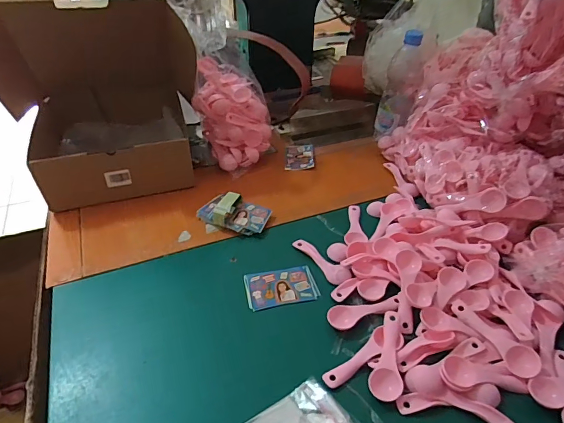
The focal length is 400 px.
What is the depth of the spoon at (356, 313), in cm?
53.2
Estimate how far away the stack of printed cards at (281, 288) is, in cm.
57.8
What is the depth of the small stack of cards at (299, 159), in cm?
86.6
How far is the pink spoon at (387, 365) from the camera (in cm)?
47.7
